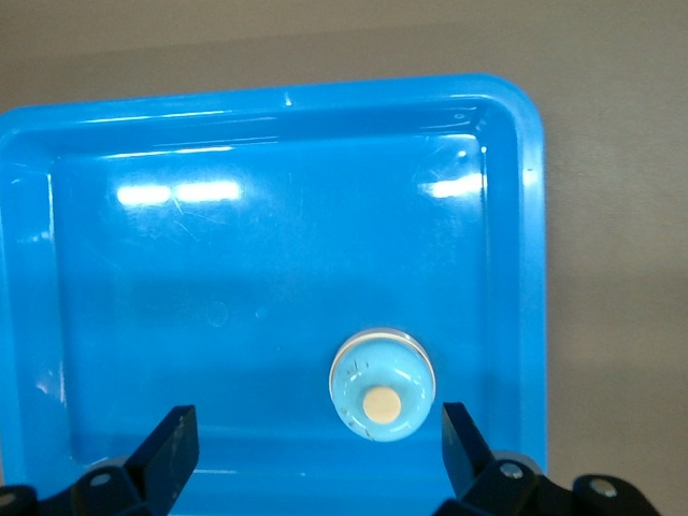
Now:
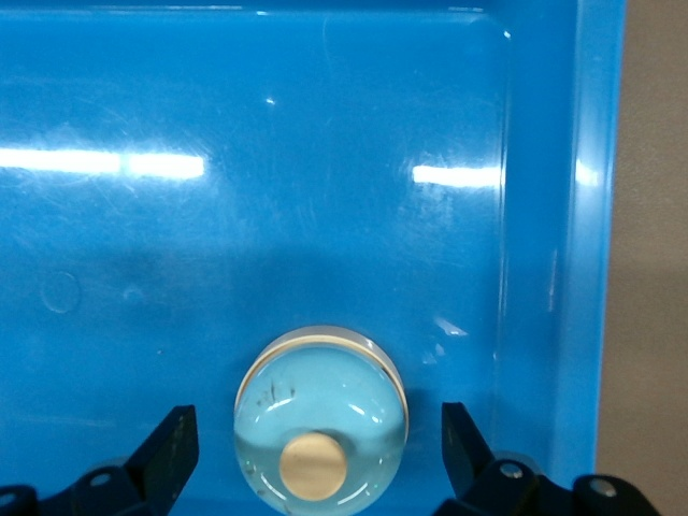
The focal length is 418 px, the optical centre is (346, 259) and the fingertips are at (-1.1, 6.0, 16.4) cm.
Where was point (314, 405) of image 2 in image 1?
[380, 372]
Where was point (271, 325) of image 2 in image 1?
[347, 328]
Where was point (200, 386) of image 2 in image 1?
[305, 368]
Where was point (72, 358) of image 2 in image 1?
[226, 354]
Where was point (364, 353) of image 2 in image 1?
[405, 342]
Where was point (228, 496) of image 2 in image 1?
[323, 437]
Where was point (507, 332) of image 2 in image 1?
[493, 327]
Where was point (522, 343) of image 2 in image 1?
[501, 333]
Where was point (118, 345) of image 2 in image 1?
[254, 345]
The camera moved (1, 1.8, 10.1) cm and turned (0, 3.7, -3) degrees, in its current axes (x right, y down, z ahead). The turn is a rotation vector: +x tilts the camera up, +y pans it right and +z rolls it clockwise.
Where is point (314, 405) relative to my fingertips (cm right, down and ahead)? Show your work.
Same point in image 1: (380, 372)
Lens distortion: small
Corrected for the turn = (380, 372) rotated by (0, -3.7, 3) degrees = (347, 373)
Shift in x = 347 − 314 = 33 px
Pixels from centre = 347 − 346 = 1 px
Depth = (focal length × move right − pixels from centre × move ahead) / shift = (418 × 1 − 1 × 10.1) / 33 = (418 − 10.1) / 33 = 407.9 / 33 = 12.4 cm
Right of the camera = (x − centre x) × depth / focal length = (314 − 346) × 12.4 / 418 = -0.9 cm
Down from the camera = (y − centre y) × depth / focal length = (405 − 259) × 12.4 / 418 = 4.3 cm
Offset = (right, down, depth) − fingertips = (-0.9, 4.3, 12.4) − (-1.1, 6.0, 16.4) = (0.2, -1.7, -4.0) cm
Between the fingers? no
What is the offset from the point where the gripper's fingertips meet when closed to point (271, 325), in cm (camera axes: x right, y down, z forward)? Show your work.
Same point in image 1: (347, 328)
Lens distortion: small
Corrected for the turn = (347, 328) rotated by (0, -3.7, 3) degrees = (316, 327)
Shift in x = 316 − 271 = 45 px
Pixels from centre = 316 − 346 = -30 px
Depth = (focal length × move right − pixels from centre × move ahead) / shift = (418 × 1 − (-30) × 10.1) / 45 = (418 − (-303)) / 45 = 721 / 45 = 16.0 cm
Right of the camera = (x − centre x) × depth / focal length = (271 − 346) × 16.0 / 418 = -2.9 cm
Down from the camera = (y − centre y) × depth / focal length = (325 − 259) × 16.0 / 418 = 2.5 cm
Offset = (right, down, depth) − fingertips = (-2.9, 2.5, 16.0) − (-1.1, 6.0, 16.4) = (-1.8, -3.5, -0.4) cm
Between the fingers? no
